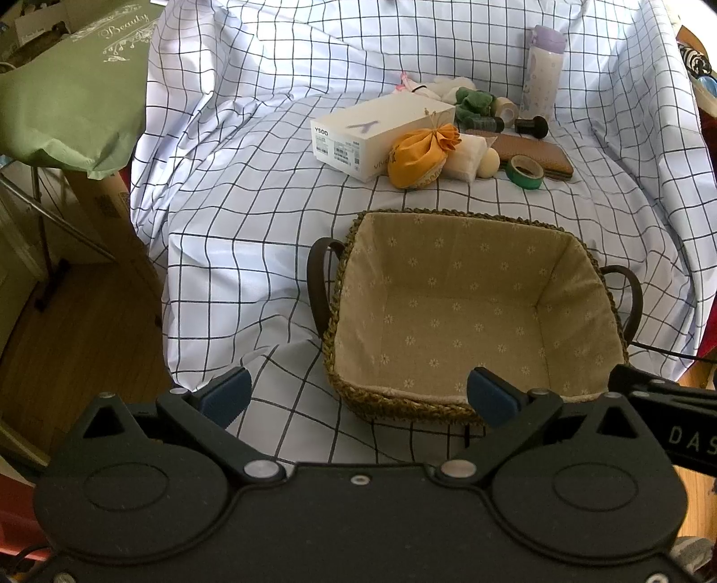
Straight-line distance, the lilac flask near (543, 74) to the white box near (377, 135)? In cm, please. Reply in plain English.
distance from the lilac flask near (543, 74) to the white box near (377, 135) is roughly 35.9 centimeters
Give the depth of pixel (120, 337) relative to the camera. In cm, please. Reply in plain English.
Pixel (120, 337) appears at a camera distance of 98.1 centimeters.
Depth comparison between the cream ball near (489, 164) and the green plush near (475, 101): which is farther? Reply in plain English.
Measured from the camera, the farther of the cream ball near (489, 164) and the green plush near (475, 101) is the green plush.
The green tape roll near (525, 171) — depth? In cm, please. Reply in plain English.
Seen from the camera, the green tape roll near (525, 171) lies at a depth of 35.5 centimeters.
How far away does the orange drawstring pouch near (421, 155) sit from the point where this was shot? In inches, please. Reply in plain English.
Measured from the camera, the orange drawstring pouch near (421, 155) is 12.3 inches away.
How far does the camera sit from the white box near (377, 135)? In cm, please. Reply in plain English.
The estimated depth of the white box near (377, 135) from the camera is 32.5 centimeters.
